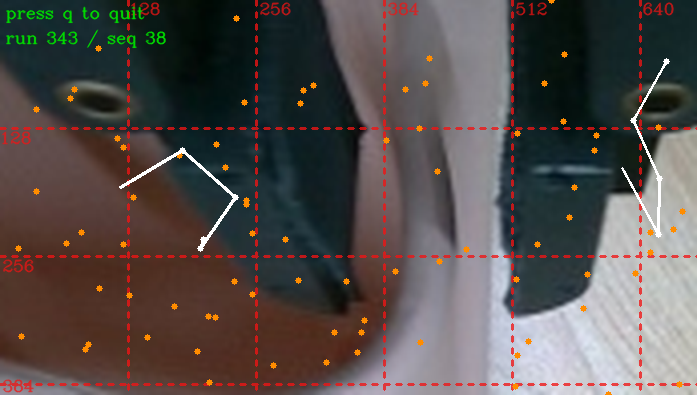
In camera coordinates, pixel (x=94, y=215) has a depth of 0.166 m.
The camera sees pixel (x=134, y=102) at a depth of 0.074 m.
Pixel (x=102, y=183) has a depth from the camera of 0.164 m.
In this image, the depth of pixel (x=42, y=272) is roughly 0.164 m.
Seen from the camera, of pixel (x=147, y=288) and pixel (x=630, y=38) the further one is pixel (x=147, y=288).
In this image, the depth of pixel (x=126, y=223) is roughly 0.168 m.
